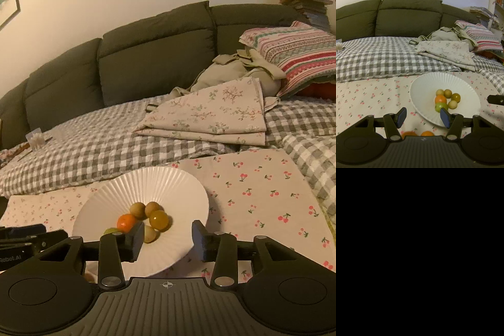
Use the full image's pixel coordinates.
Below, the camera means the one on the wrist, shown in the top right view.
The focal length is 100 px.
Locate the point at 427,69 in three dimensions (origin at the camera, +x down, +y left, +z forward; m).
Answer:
(-0.060, -0.030, 0.382)

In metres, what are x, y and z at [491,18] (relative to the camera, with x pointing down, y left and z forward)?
(-0.834, -0.879, 0.738)

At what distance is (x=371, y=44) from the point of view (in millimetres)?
498

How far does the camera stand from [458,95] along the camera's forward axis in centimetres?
27.3

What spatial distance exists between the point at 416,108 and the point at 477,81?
1.046ft

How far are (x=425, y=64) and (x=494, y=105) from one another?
1.069 ft

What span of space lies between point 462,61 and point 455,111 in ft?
0.97

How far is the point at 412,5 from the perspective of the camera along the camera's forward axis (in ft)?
2.13

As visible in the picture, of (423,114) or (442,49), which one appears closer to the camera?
(423,114)

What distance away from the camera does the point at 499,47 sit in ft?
1.60

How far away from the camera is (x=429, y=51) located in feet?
1.34

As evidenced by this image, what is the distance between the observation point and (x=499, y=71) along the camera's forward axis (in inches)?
20.14

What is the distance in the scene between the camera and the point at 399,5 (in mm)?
635

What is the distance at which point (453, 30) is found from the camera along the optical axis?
0.68 m

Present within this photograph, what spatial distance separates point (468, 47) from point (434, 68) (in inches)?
13.05

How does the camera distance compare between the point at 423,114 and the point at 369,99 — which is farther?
the point at 369,99
